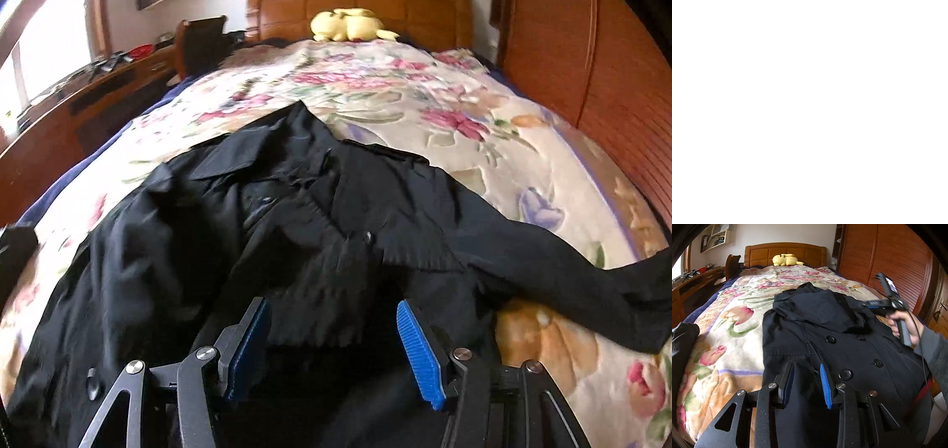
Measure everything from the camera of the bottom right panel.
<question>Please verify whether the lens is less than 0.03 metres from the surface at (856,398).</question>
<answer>no</answer>
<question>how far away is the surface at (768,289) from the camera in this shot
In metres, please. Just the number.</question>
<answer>0.53</answer>
